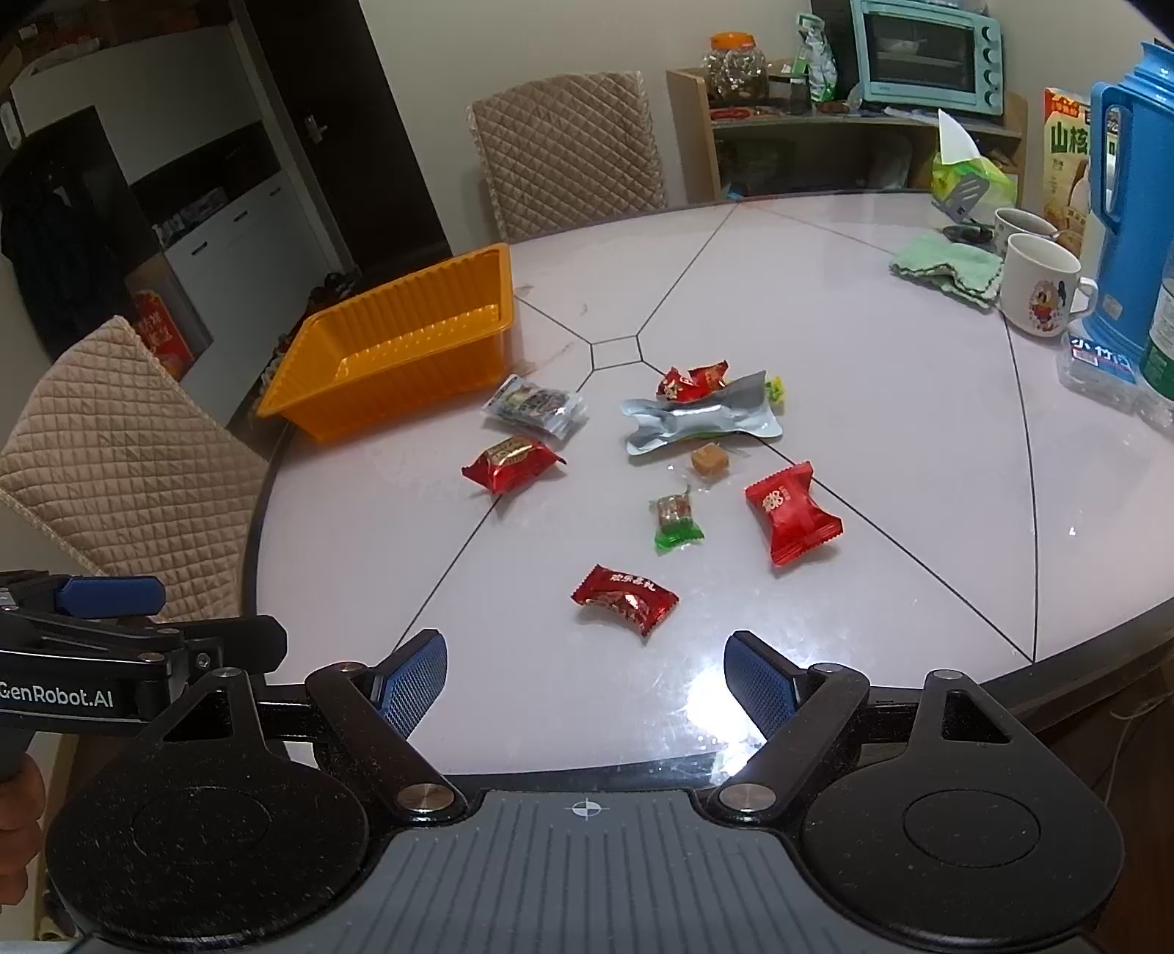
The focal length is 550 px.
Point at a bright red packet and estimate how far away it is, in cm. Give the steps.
Position in the image: (511, 461)
Edges: (474, 481), (545, 446)
Apparent size = √((545 - 474)² + (481 - 446)²) = 79 px
Actual size ≈ 6.0 cm
Depth = focal length · actual size / apparent size = 550 · 6.0 / 79 = 41.8 cm
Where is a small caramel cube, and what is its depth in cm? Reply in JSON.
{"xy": [711, 459], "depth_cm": 37.0}
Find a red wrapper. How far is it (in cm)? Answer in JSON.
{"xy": [800, 525], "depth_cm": 30.9}
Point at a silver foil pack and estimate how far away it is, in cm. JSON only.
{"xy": [739, 409], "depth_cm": 39.4}
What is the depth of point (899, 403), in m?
0.384
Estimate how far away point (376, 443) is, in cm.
49.8
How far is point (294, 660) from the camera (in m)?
0.353
